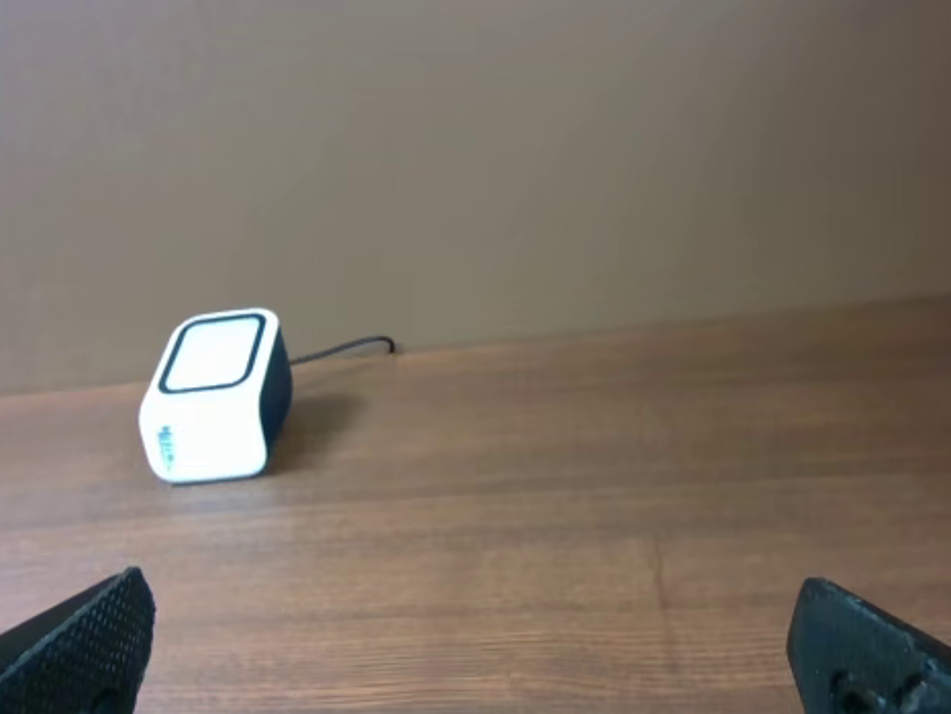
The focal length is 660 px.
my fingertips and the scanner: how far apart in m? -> 0.41 m
